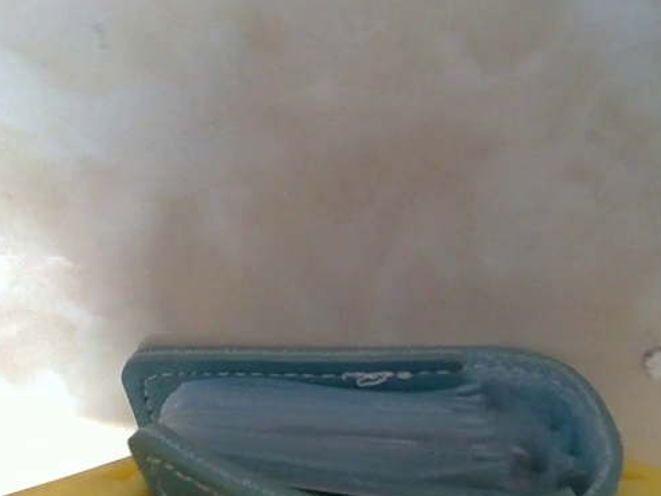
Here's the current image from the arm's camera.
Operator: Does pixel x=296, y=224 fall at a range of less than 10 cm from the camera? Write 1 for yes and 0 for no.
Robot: 1
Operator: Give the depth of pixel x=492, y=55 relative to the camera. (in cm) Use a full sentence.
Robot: The distance from the camera to pixel x=492, y=55 is 6.3 cm.
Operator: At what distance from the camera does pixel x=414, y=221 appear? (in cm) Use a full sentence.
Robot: Seen from the camera, pixel x=414, y=221 lies at a depth of 7.4 cm.
